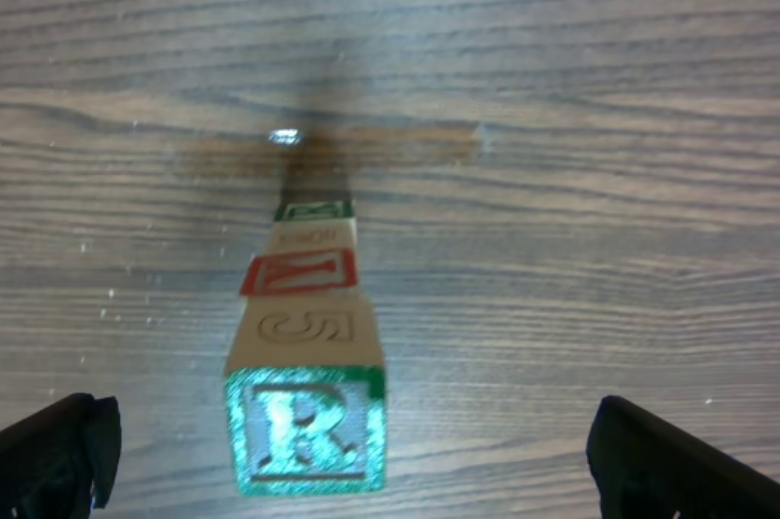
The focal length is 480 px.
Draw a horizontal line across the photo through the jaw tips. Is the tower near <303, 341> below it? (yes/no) No.
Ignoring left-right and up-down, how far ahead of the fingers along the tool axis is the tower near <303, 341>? 0.007 meters from the fingertips.
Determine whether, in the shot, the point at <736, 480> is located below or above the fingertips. The point at <736, 480> appears below the fingertips in the shot.
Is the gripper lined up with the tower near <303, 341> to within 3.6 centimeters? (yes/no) Yes.
